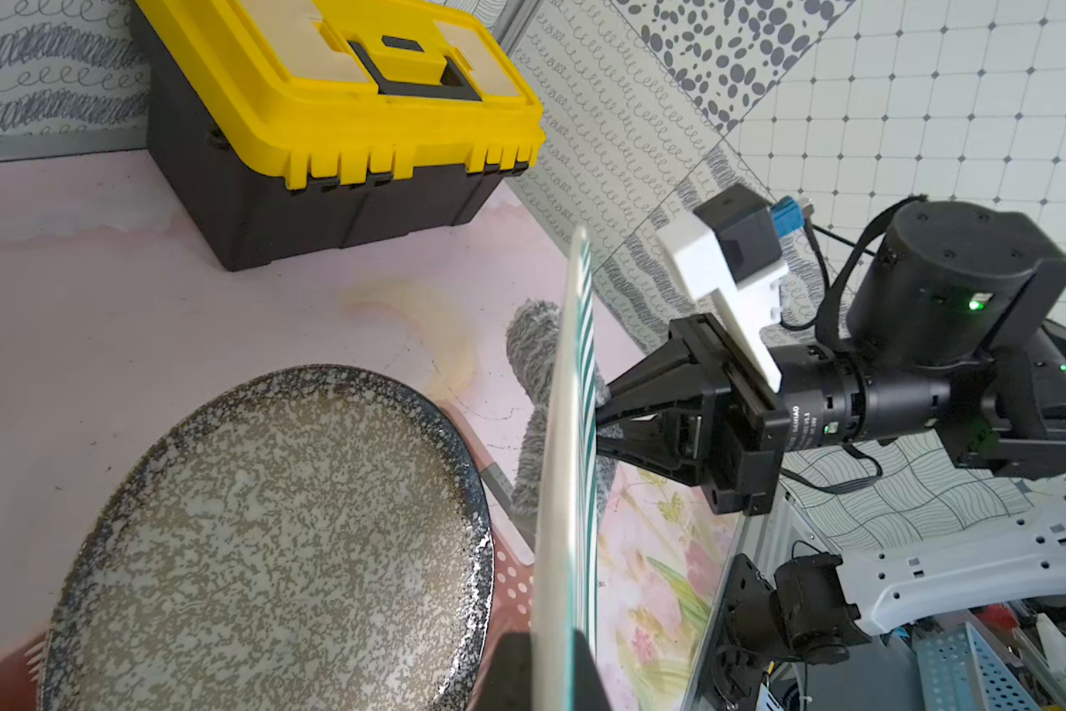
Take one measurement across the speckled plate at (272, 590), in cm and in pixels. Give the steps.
Actual size ≈ 26.5 cm
Edges: (57, 603), (491, 603)
Size in the image = 491 - 57 = 434 px
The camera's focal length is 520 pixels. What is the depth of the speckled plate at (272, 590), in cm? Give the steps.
Distance from the camera = focal length · actual size / size in the image = 520 · 26.5 / 434 = 31.8 cm
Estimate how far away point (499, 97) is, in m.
0.54
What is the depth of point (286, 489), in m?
0.31
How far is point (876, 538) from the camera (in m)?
0.80
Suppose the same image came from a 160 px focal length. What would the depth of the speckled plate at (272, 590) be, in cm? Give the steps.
Distance from the camera = focal length · actual size / size in the image = 160 · 26.5 / 434 = 9.8 cm
